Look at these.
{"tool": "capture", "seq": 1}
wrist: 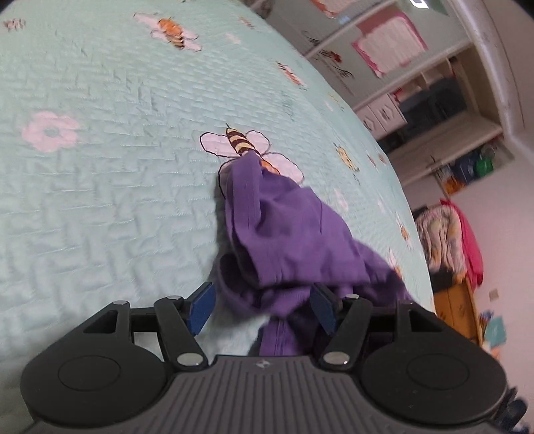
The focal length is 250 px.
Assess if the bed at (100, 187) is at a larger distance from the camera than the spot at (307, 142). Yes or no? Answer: No.
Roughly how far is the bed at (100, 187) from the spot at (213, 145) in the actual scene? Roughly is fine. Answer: Around 152 mm.
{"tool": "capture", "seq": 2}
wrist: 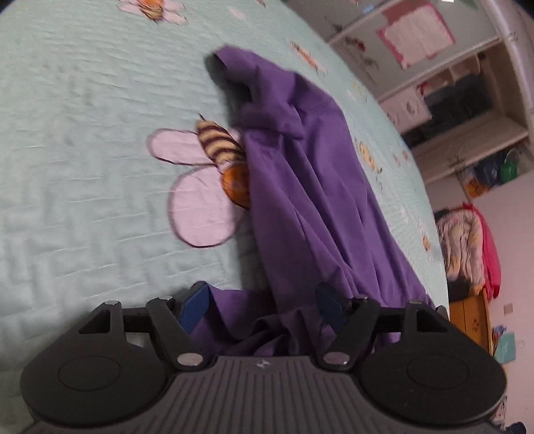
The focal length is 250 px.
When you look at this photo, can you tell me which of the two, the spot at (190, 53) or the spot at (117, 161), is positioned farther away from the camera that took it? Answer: The spot at (190, 53).
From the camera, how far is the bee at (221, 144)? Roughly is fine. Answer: I'd say 218 mm.
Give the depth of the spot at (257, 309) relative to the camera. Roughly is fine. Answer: Roughly 171 mm.
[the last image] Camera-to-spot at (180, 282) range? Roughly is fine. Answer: Maybe 154 mm.
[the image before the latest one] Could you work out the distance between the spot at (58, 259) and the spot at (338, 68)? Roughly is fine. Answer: That's roughly 2390 mm.
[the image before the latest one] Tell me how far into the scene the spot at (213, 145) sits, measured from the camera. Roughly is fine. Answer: 280 mm from the camera.
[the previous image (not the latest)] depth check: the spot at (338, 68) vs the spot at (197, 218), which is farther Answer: The spot at (338, 68) is more distant.
